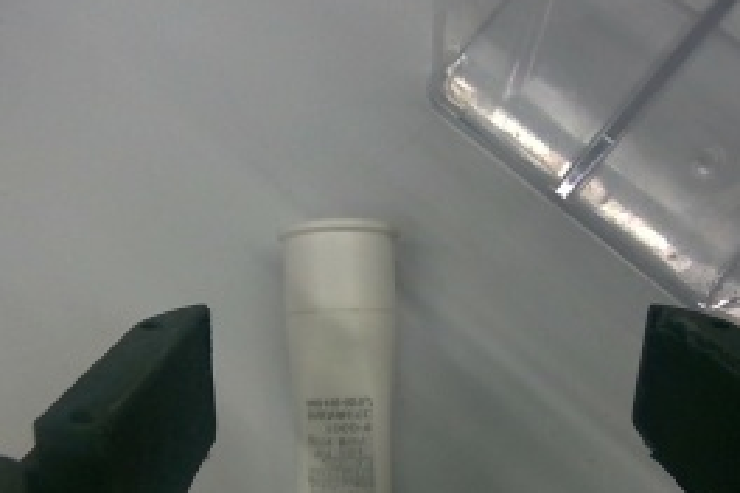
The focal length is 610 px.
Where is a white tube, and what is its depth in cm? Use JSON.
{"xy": [343, 432], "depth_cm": 12.0}
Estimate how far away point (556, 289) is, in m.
0.144
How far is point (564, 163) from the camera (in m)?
0.147
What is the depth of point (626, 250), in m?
0.143
